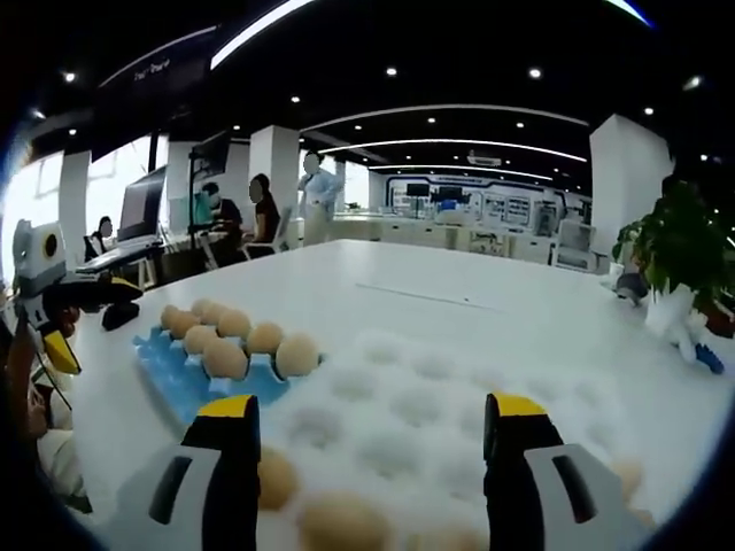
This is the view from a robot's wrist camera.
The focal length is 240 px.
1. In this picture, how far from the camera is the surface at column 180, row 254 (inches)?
61.2 inches.
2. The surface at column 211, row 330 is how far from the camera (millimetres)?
207 millimetres.
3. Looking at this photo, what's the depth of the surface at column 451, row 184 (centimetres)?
642.8 centimetres.
